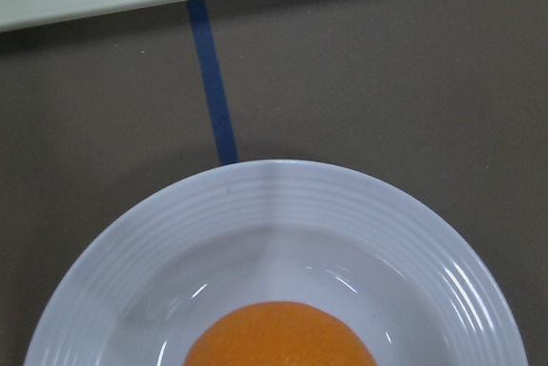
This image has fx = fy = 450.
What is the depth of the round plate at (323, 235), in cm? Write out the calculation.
Actual size ≈ 18.3 cm
Edges: (66, 274), (489, 274)
Size in pixels = 489 - 66 = 423 px
Depth = focal length · actual size / size in pixels = 450 · 18.3 / 423 = 19.5 cm
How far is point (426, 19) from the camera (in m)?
0.24
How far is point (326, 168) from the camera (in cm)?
19.5
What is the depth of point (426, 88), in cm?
23.6
